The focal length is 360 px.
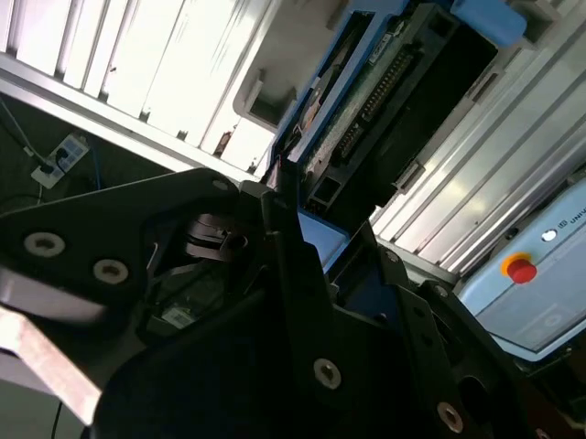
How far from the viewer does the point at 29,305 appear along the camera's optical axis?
0.210 ft

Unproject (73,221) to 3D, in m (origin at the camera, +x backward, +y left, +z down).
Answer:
(-0.075, 0.046, 0.001)

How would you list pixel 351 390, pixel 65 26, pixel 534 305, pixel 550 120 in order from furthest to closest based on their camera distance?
1. pixel 534 305
2. pixel 550 120
3. pixel 65 26
4. pixel 351 390

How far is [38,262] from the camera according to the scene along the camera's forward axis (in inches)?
2.52

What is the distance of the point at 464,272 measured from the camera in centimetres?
49.1

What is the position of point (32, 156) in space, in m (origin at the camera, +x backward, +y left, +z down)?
(-1.226, 0.886, -0.205)

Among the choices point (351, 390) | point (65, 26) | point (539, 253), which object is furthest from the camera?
point (539, 253)

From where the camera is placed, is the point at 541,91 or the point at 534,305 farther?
the point at 534,305

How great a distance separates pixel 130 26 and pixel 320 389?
352mm

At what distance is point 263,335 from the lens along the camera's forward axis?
0.252 ft

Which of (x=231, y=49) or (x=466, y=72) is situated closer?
(x=466, y=72)

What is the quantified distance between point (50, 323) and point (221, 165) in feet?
1.103

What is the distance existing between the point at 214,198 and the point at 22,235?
49 millimetres

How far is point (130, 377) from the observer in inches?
2.30

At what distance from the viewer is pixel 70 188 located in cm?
128.5

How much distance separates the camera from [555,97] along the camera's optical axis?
36.9 centimetres

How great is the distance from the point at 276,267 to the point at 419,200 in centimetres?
37.4

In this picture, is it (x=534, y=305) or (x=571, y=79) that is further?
(x=534, y=305)

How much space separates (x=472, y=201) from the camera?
17.01 inches

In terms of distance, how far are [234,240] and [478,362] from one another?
3.08 inches

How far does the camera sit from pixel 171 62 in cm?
33.3

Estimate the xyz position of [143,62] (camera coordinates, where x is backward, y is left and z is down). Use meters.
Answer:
(-0.332, 0.137, -0.142)
